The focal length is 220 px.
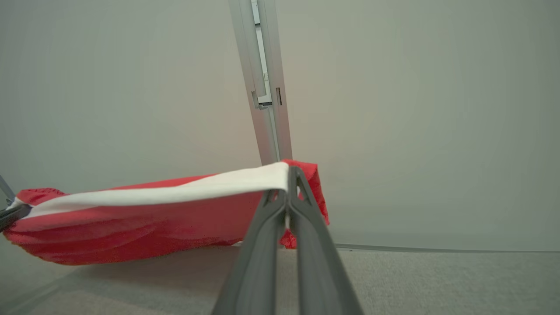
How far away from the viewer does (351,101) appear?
1.418 feet

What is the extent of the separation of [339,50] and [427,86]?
0.178m

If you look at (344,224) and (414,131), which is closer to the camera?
(414,131)

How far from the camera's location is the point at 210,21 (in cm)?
40.1

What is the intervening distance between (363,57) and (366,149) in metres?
0.189

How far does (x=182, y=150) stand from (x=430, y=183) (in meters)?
0.595

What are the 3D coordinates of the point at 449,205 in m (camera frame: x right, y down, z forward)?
(0.400, 0.114, 0.498)

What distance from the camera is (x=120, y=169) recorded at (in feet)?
1.988

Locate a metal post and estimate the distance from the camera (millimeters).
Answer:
(267, 109), 470 millimeters

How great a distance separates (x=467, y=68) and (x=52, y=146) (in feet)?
3.425

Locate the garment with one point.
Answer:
[153, 218]

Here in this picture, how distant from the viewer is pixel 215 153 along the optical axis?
531 millimetres

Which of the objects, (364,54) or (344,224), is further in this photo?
(344,224)

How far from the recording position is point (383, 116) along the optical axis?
0.434 metres

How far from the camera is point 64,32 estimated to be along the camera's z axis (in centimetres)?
45.2

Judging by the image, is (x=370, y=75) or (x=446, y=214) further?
(x=446, y=214)

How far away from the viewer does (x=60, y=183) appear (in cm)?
68.1

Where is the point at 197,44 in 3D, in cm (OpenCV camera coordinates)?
(-16.3, -22.3, 42.3)

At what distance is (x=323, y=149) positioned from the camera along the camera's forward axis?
1.609 ft
